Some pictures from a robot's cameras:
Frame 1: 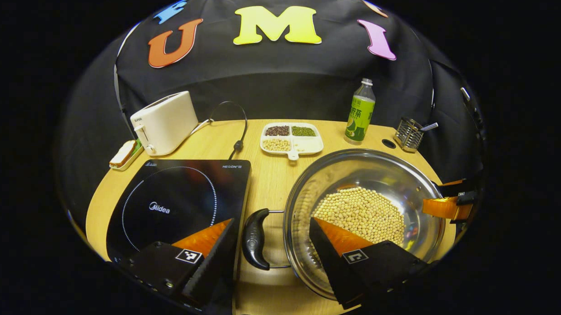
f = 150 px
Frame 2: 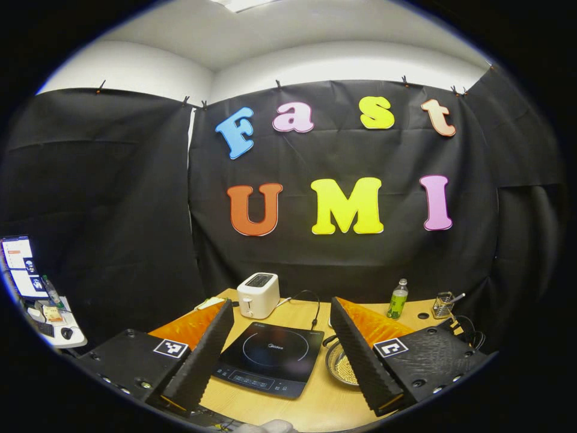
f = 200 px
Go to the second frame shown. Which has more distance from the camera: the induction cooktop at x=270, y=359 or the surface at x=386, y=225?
surface at x=386, y=225

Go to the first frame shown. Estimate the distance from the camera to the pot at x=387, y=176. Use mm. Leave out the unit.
208

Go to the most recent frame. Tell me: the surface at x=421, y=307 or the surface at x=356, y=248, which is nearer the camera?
surface at x=421, y=307

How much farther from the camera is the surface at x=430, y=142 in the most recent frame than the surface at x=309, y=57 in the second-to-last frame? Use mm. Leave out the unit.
297

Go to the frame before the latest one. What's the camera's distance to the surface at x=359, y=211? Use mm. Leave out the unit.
185

